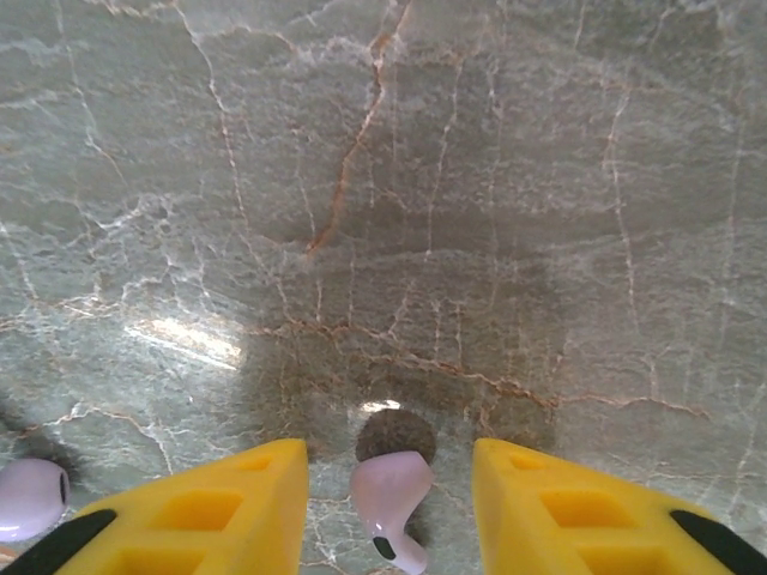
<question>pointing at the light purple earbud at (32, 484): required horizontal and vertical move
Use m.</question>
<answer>0.073 metres to the left and 0.006 metres down</answer>
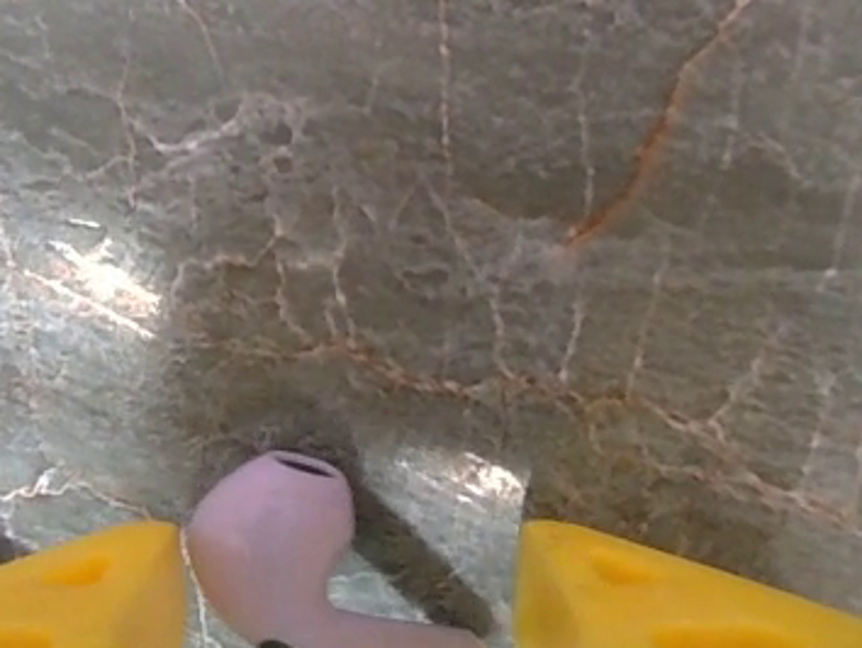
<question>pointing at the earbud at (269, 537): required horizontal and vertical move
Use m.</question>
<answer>0.007 metres to the left and 0.007 metres up</answer>
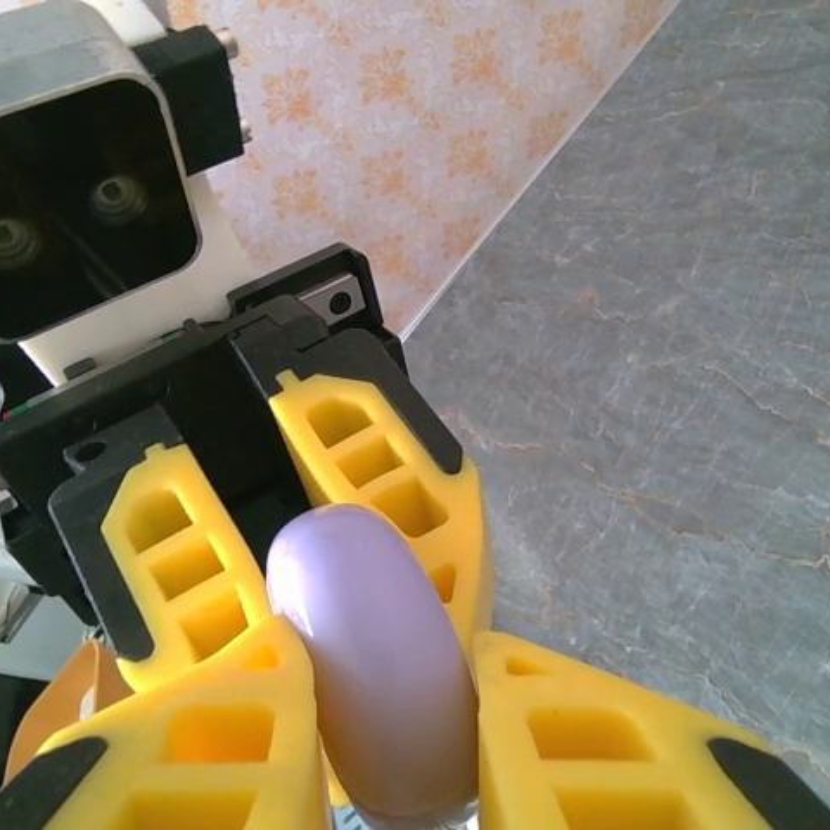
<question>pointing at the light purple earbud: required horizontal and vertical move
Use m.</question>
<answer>0.008 metres to the left and 0.016 metres up</answer>
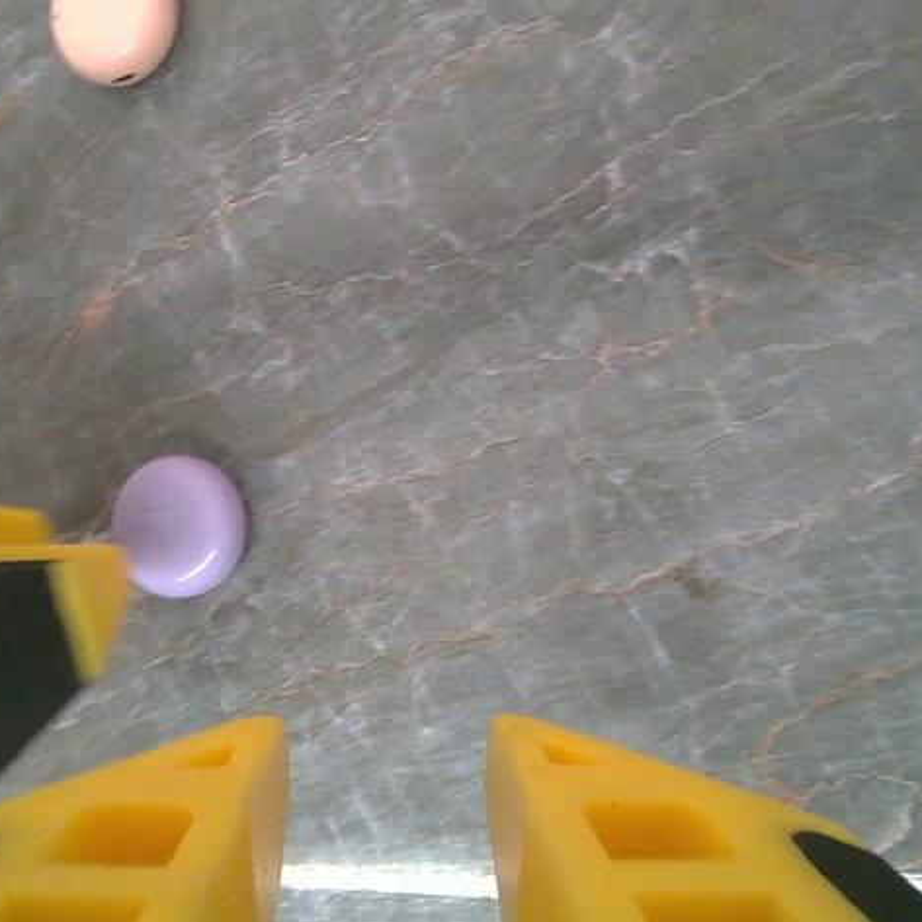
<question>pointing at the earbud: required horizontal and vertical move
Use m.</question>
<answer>0.100 metres to the left and 0.090 metres up</answer>
